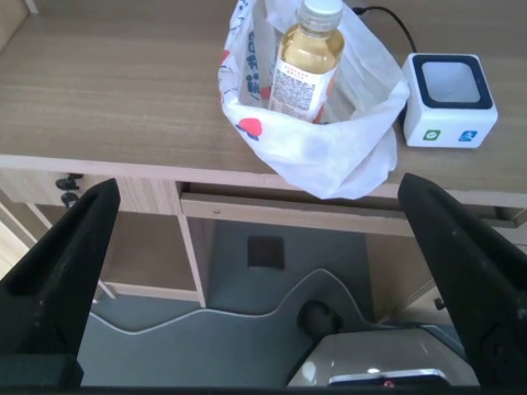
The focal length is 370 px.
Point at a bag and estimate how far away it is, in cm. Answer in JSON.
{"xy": [335, 158], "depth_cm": 39.8}
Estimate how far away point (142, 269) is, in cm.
103.7
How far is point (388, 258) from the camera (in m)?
0.991
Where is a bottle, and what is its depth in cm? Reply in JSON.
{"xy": [313, 42], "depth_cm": 35.8}
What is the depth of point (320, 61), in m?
0.366
